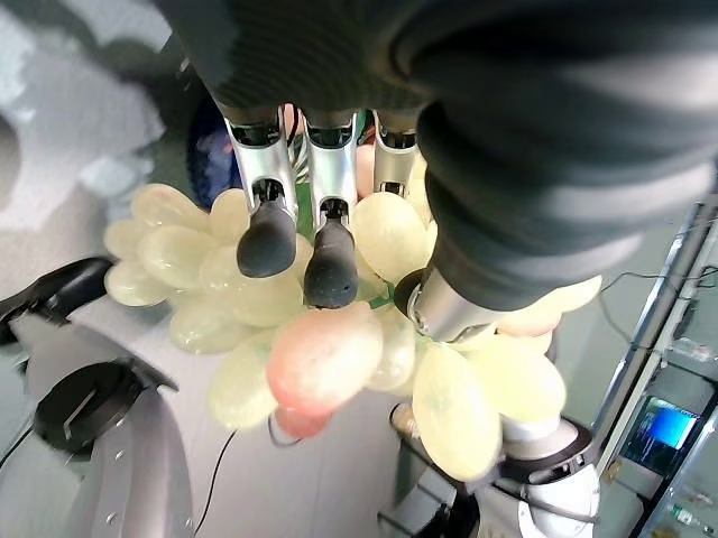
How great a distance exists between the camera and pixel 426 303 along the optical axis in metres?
0.100

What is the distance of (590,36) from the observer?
3.6 centimetres

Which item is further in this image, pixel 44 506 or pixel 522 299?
pixel 44 506

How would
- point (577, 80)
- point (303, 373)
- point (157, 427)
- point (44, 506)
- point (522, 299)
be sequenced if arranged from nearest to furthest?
point (577, 80) → point (522, 299) → point (303, 373) → point (157, 427) → point (44, 506)

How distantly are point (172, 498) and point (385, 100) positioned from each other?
313 mm

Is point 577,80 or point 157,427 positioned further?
point 157,427

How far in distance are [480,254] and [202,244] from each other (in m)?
0.107

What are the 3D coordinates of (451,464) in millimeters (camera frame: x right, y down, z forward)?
(29, 57, 117)

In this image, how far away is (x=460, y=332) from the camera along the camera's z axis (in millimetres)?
99

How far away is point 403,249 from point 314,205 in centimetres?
3.7

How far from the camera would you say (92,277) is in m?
0.571

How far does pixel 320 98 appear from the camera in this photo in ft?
0.250

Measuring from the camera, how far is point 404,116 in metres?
0.111

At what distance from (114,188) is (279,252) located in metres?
0.649

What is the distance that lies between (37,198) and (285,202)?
63.1 centimetres

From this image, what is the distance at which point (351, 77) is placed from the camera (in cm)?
6.7

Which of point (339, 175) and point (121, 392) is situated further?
point (121, 392)

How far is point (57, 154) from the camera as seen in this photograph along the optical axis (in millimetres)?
528

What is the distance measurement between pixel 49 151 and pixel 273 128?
0.626 meters

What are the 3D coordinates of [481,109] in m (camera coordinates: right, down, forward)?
(0.016, -0.025, 0.047)

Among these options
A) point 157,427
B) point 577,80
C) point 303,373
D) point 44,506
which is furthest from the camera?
point 44,506

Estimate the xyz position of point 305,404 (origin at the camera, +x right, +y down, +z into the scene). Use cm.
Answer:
(-1.6, 3.0, 9.7)

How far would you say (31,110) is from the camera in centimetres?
49.1
